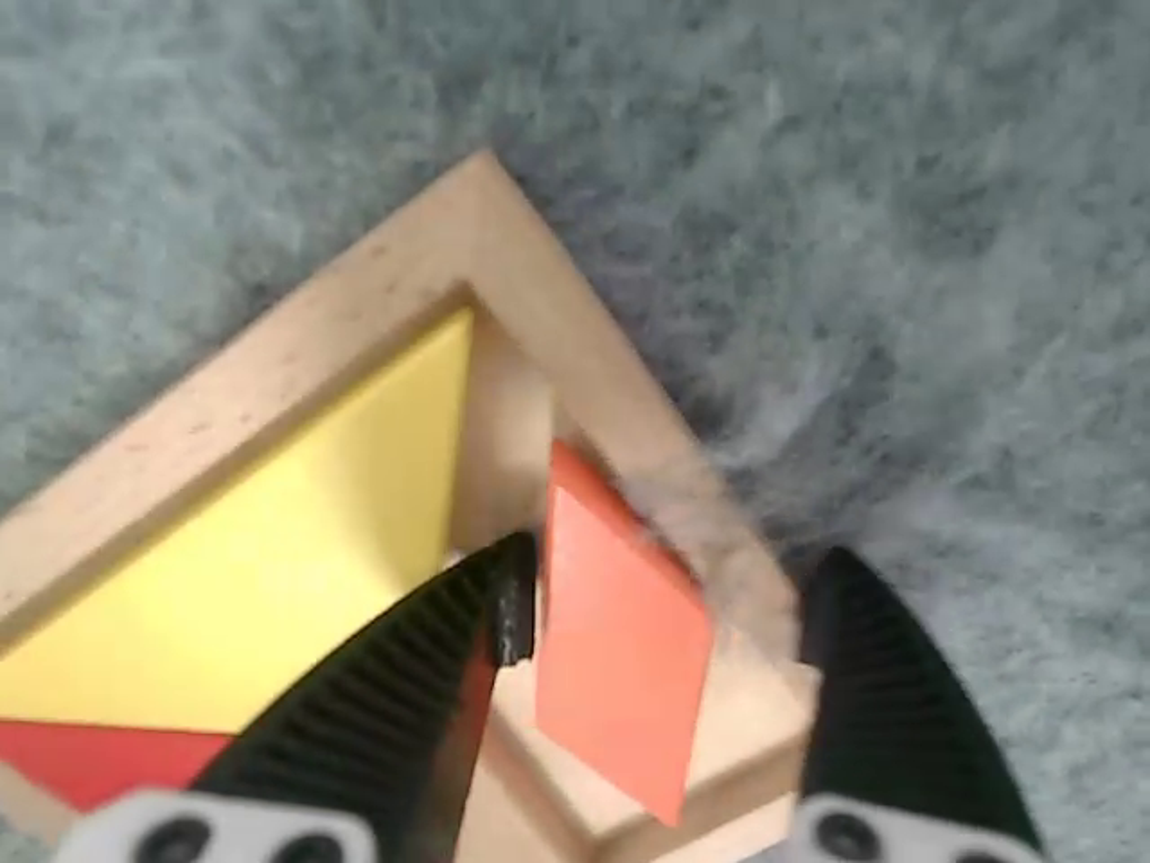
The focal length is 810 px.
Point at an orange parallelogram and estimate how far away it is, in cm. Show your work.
Location: (620, 640)
Edge pixels: (542, 627), (712, 641)
Size in pixels = √((712 - 542)² + (641 - 627)²) = 171 px
Physical size ≈ 2.5 cm
Distance from the camera = focal length · physical size / size in pixels = 810 · 2.5 / 171 = 11.8 cm
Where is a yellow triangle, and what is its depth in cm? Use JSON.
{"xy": [270, 558], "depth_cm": 10.9}
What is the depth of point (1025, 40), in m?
0.090
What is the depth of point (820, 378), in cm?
10.8
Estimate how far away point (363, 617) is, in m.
0.115
